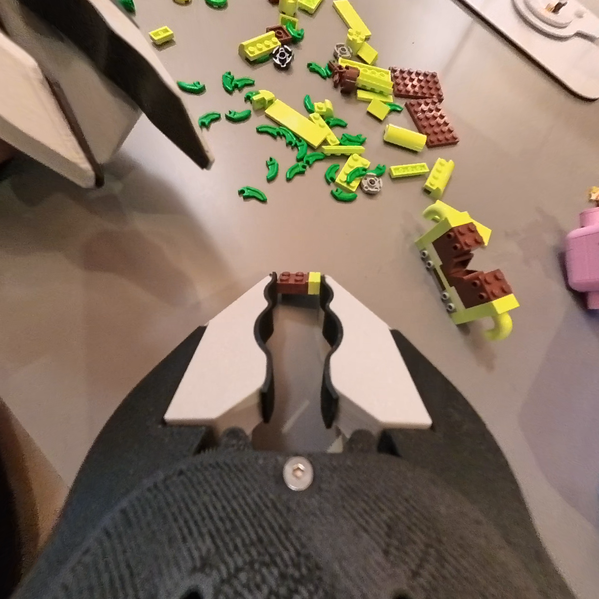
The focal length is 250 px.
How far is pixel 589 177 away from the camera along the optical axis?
0.236 metres

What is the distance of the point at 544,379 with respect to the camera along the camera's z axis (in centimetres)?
16.9

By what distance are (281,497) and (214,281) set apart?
124 mm

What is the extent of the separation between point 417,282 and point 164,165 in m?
0.187

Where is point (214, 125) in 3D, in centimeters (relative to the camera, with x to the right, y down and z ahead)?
(-6.1, -12.5, 18.1)

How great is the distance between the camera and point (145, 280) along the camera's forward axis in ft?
0.471

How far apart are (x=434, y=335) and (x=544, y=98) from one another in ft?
0.980

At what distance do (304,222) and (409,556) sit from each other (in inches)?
6.40

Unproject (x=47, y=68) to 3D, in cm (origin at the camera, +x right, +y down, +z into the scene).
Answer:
(-10.4, -9.6, 10.4)

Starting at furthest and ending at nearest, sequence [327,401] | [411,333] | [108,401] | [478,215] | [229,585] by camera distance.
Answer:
[478,215], [411,333], [108,401], [327,401], [229,585]

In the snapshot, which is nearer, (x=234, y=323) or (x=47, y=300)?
(x=234, y=323)

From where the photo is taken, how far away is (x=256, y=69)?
20.3 centimetres

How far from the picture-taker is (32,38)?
9.9 cm

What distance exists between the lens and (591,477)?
0.510 feet

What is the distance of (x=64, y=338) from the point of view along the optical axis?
0.129m

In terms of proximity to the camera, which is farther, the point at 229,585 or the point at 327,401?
the point at 327,401

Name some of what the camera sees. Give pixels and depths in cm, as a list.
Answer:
- gray table (129,259): 14.5 cm

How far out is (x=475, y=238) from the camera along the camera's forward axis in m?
0.150
